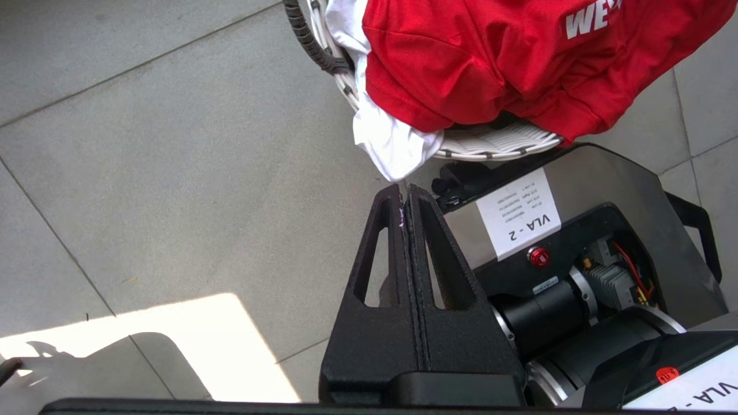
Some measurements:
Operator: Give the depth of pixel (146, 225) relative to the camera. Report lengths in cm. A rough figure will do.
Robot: 65
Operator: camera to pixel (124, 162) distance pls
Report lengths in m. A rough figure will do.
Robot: 0.62
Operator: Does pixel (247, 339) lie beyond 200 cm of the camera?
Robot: No.
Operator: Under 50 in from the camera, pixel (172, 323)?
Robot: Yes.
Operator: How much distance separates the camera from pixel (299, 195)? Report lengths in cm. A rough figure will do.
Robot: 69
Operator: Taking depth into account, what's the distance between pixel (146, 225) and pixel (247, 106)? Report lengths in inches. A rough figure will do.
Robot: 11
